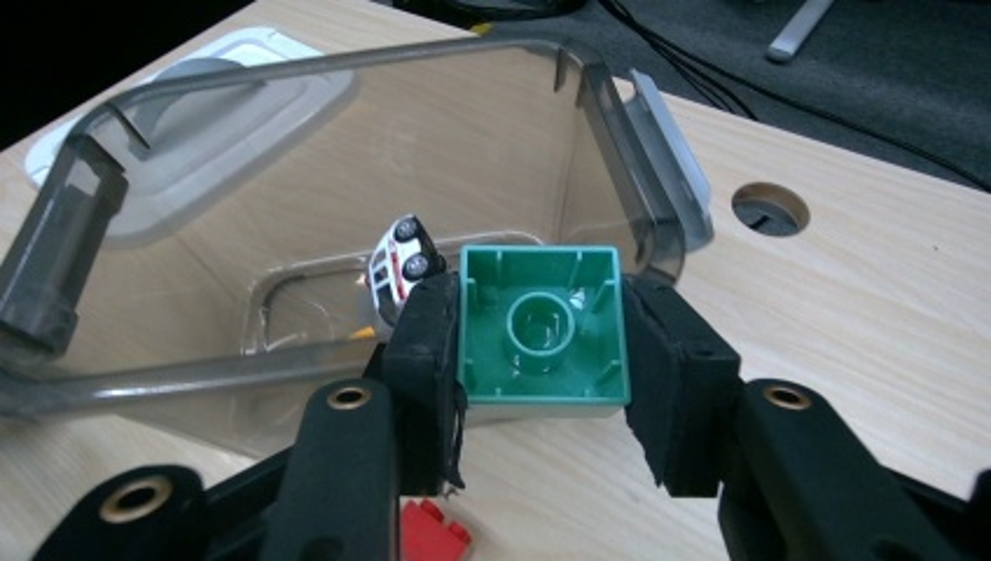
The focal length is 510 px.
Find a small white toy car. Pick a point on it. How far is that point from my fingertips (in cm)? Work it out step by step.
Where the fingertips would meet: pixel (534, 309), depth ≈ 11.2 cm
Small white toy car: pixel (403, 262), depth ≈ 27.4 cm
Forward = object depth - fingertip depth = 27.4 - 11.2 = 16.2 cm
Right of the fingertips ≈ -5.8 cm
Down from the fingertips ≈ -1.6 cm
Distance = √(forward² + right² + down²) = √(16.2² + (-5.8)² + (-1.6)²) = 17.3 cm
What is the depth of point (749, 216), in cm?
35.2
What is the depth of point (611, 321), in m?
0.10
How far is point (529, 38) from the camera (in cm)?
23.9
